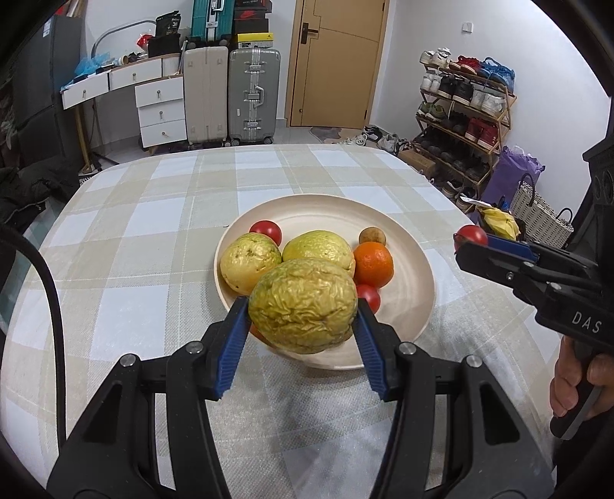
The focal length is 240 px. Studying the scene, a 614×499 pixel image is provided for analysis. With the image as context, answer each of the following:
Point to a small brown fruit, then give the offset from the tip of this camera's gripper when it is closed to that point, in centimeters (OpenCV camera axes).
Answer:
(372,235), offset (7.8, -4.0, 11.7)

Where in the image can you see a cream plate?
[415, 269]

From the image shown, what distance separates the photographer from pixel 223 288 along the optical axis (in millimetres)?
190

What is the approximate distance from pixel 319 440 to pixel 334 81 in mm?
2749

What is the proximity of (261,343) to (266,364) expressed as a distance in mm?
19

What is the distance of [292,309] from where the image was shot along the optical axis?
101 millimetres

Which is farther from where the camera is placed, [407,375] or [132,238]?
[132,238]

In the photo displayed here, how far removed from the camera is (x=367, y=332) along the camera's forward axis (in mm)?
89

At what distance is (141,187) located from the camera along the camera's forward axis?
353 mm

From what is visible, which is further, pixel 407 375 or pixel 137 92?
pixel 137 92

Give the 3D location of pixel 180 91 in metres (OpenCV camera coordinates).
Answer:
(-0.919, -1.134, 1.368)

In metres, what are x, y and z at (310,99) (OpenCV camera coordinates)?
(0.106, -1.507, 2.219)

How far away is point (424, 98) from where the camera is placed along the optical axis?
151.6cm

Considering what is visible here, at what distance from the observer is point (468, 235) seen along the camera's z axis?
0.438ft

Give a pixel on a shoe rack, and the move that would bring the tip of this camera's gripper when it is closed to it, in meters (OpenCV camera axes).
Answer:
[464, 115], offset (1.228, -0.965, 1.129)

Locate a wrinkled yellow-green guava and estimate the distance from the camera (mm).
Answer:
[303,307], 101 mm

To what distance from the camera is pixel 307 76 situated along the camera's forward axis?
2025 millimetres

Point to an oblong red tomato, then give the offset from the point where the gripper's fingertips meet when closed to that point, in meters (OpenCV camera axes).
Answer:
(471, 234), offset (0.118, -0.039, 0.002)

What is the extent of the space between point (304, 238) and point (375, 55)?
9.403ft

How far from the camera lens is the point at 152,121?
1.45 meters

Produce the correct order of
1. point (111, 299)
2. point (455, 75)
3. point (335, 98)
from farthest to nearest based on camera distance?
point (335, 98) > point (455, 75) > point (111, 299)

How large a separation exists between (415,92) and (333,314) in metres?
2.58
